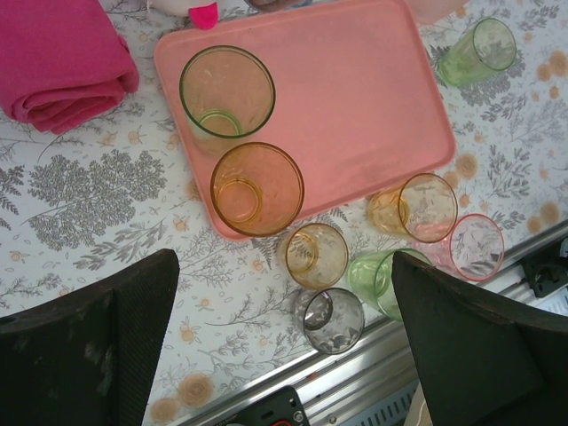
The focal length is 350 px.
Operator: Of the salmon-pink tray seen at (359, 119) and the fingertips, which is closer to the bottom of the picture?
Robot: the fingertips
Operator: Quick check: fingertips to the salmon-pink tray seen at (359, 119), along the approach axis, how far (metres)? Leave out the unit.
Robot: 0.337
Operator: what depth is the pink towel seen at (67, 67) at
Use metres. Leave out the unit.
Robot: 0.332
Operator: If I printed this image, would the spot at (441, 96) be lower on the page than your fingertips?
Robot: no
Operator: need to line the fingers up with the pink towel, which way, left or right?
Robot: left
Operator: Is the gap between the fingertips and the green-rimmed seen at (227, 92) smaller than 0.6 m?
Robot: yes
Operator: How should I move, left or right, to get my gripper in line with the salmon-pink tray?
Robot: right
